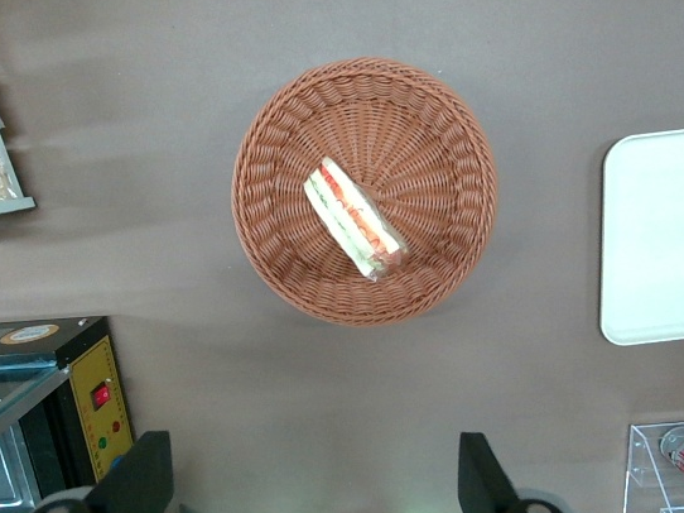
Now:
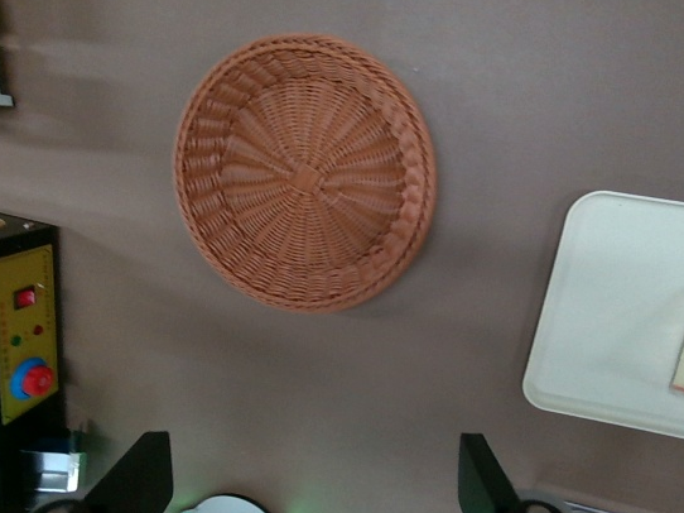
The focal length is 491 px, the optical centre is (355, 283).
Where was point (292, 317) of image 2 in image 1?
[372, 334]
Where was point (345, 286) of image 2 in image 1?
[425, 286]
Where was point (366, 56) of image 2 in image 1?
[406, 67]
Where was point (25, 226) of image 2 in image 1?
[80, 324]
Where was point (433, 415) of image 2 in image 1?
[526, 384]
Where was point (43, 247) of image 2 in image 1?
[102, 339]
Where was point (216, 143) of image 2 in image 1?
[266, 186]
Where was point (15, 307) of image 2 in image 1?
[95, 408]
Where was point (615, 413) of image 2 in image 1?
out of view
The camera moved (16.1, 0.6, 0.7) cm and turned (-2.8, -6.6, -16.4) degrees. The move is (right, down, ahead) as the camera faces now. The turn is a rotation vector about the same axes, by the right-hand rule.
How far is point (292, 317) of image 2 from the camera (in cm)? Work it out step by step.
Same point in image 1: (372, 334)
Lens distortion: small
With the camera's turn undone = (372, 334) rotated by (2.8, 6.6, 16.4) degrees = (416, 321)
Parallax in x = 416 − 292 = 124 px
Pixels from centre = 416 − 355 = 61 px
Depth = (focal length × move right − pixels from centre × move ahead) / parallax = (491 × 16.1 − 61 × 0.7) / 124 = (7905.1 − 42.7) / 124 = 7862.4 / 124 = 63.4 cm
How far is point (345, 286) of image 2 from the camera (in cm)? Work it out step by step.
Same point in image 1: (425, 286)
Lens distortion: small
With the camera's turn undone = (425, 286) rotated by (2.8, 6.6, 16.4) degrees = (483, 290)
Parallax in x = 483 − 345 = 138 px
Pixels from centre = 483 − 355 = 128 px
Depth = (focal length × move right − pixels from centre × move ahead) / parallax = (491 × 16.1 − 128 × 0.7) / 138 = (7905.1 − 89.6) / 138 = 7815.5 / 138 = 56.6 cm
